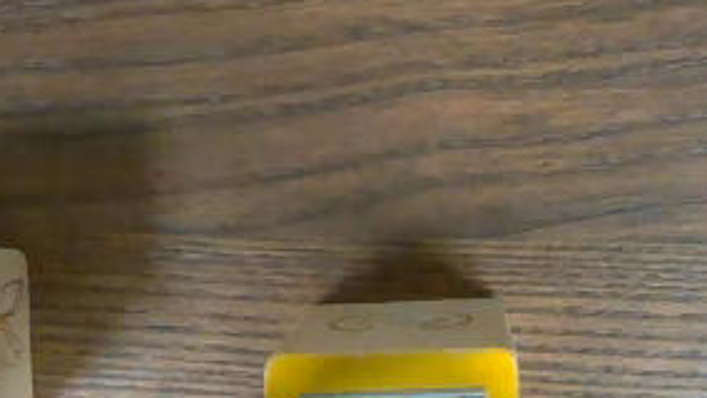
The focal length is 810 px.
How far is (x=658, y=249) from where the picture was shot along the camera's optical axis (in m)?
0.12

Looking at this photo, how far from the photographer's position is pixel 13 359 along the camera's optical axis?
0.411 ft

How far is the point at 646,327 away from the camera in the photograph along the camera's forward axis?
0.387 feet

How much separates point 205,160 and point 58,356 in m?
0.04

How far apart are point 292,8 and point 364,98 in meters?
0.02

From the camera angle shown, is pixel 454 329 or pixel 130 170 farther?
pixel 130 170

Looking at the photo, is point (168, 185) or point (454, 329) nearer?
point (454, 329)

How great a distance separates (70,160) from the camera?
128 mm

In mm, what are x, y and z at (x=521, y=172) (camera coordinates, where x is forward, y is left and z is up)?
(119, -24, 4)

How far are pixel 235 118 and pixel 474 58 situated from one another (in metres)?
0.04

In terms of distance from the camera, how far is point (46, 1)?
12.7 cm

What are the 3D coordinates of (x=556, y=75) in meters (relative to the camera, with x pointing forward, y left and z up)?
(0.117, -0.029, 0.018)

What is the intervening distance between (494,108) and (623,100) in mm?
18

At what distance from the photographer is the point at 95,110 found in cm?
12.7

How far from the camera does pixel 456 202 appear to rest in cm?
12.0

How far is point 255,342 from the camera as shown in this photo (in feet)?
0.41

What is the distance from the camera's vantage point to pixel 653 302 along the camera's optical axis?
4.63 inches

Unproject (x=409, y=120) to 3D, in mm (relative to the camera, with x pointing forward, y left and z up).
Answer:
(120, -8, 11)

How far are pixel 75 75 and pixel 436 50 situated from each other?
0.06m
